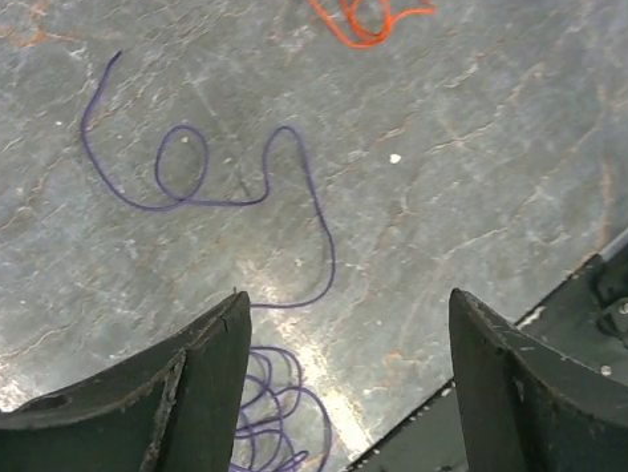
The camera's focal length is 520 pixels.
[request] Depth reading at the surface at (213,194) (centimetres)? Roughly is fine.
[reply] 30 cm.
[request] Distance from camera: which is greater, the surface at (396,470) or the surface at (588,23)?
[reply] The surface at (588,23).
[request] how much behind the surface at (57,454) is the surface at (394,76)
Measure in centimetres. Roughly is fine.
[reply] 30 cm.
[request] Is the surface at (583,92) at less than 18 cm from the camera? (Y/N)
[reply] N.
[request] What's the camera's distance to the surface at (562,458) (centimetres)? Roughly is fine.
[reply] 7 cm.
